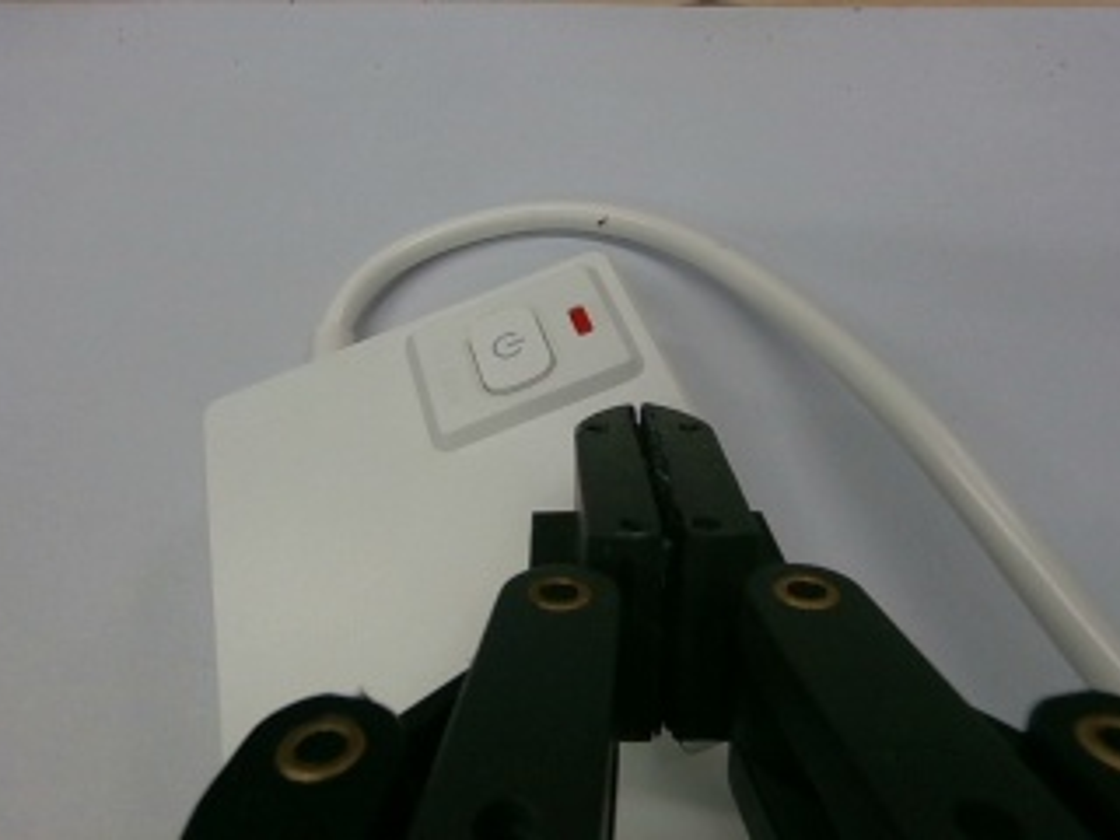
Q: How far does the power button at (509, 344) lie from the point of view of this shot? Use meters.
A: Roughly 0.136 meters.
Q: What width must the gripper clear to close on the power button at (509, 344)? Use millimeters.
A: Roughly 12 millimeters.
